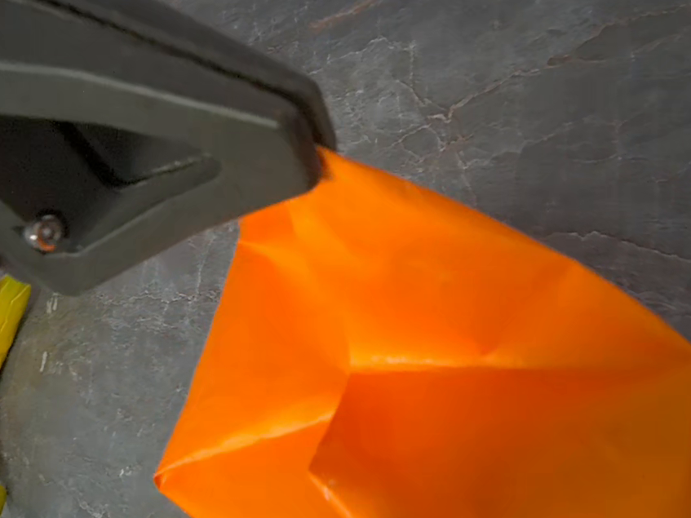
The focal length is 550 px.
Q: Check which of point (612, 398) and point (520, 161) is farther from the camera.
A: point (520, 161)
Q: Give the depth of point (324, 508) relative to the camera. (in inches) A rough figure will do.
A: 5 inches
Q: What depth would a depth sensor at the camera report for point (688, 319) (inches)? A rough figure will do.
A: 8 inches
Q: am i right that point (122, 77) is further from camera than point (644, 82)
Reply YES or NO.
A: NO
Q: Range to point (170, 480) (inches)? A rough figure will do.
A: 6 inches
Q: Judging from the image, how far is point (324, 508) from point (612, 398) (inches)? A rough figure will do.
A: 3 inches
Q: how far away is point (122, 77) from point (520, 161)
(in inches) A rough figure will do.
A: 9 inches
